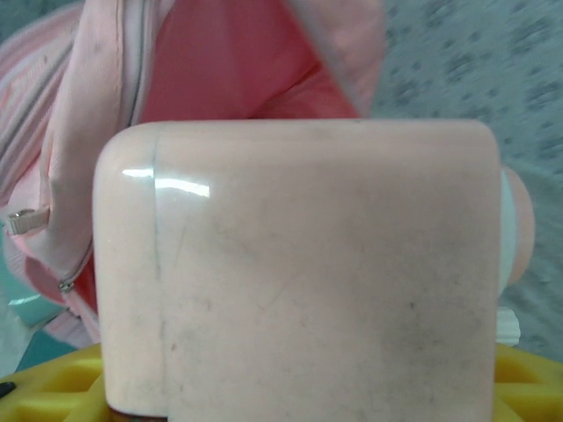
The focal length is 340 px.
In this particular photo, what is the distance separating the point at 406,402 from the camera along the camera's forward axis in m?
0.05

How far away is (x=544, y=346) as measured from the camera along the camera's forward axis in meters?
0.37

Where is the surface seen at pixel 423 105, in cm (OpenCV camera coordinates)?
(23.2, -17.5, 56.2)

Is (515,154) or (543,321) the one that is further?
(515,154)

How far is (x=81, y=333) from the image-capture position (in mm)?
289

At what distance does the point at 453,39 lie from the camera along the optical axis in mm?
472

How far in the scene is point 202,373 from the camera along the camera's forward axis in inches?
2.05

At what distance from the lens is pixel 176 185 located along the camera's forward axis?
0.172 ft

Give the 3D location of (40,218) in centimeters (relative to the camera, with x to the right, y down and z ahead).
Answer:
(-9.1, 0.3, 12.8)

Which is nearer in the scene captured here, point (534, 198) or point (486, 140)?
point (486, 140)

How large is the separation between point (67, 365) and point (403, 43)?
0.57 metres

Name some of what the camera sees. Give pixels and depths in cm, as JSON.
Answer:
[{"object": "pink box", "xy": [299, 264], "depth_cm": 5.2}]

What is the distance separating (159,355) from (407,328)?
0.125ft

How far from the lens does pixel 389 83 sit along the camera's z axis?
1.853 feet

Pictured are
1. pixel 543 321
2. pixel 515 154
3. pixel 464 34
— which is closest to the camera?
pixel 543 321

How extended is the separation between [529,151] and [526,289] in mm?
241

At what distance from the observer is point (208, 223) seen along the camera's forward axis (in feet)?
0.17

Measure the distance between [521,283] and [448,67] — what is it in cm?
31.7
